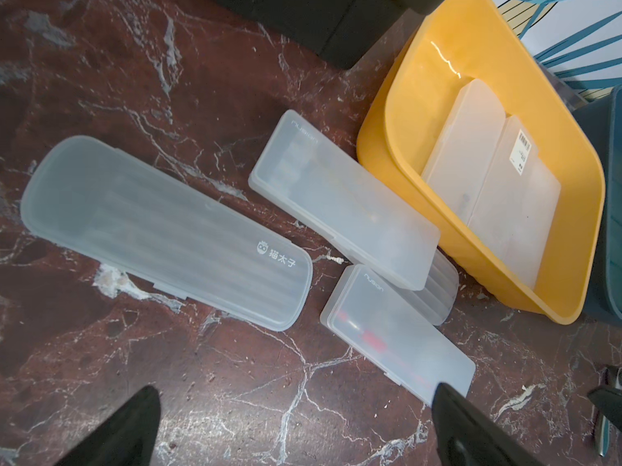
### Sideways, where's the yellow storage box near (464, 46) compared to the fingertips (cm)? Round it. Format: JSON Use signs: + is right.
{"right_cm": 22}

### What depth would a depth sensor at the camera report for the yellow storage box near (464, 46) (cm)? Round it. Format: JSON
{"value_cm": 35}

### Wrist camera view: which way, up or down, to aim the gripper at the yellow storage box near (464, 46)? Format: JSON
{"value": "up"}

